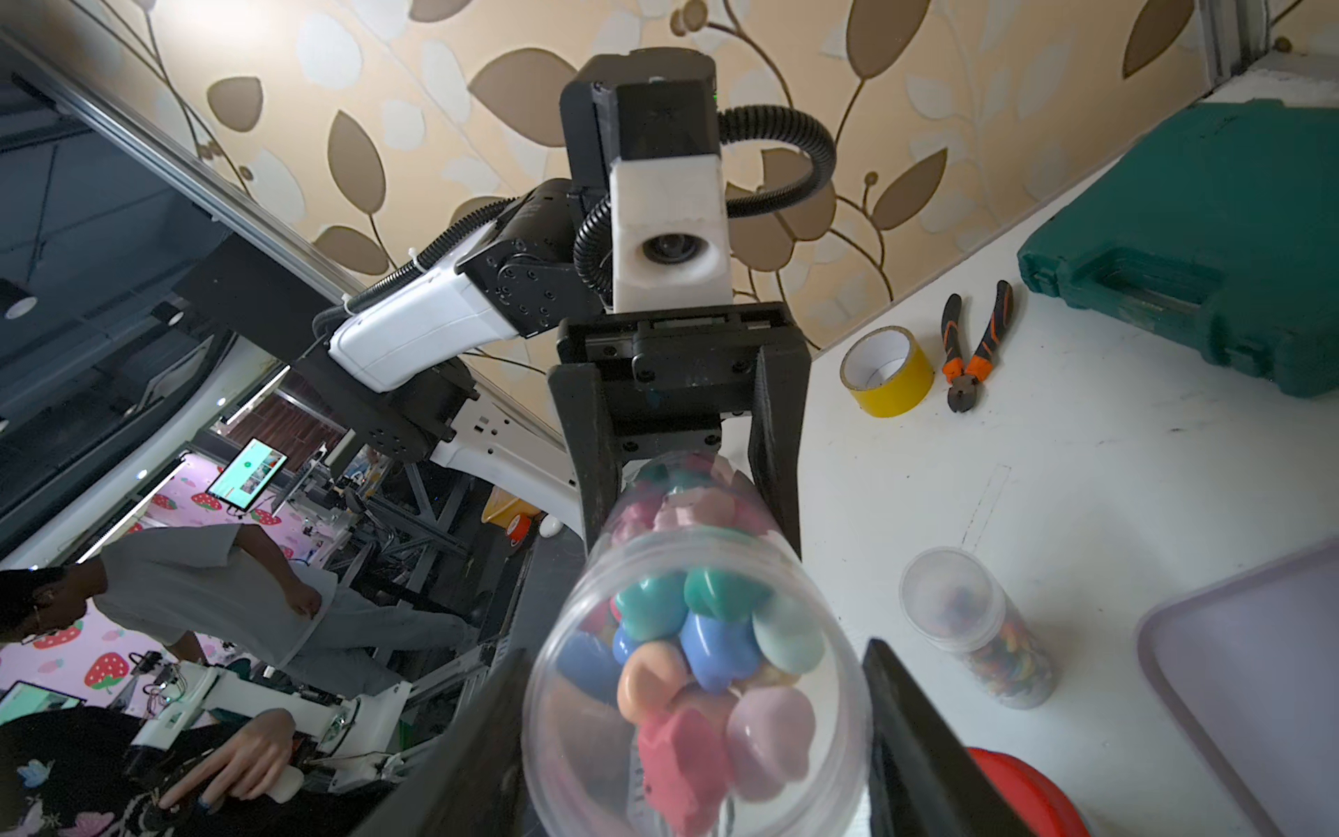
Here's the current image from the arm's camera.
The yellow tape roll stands 1.8 in high.
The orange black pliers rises 0.7 in from the table.
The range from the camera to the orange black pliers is 18.6 in.
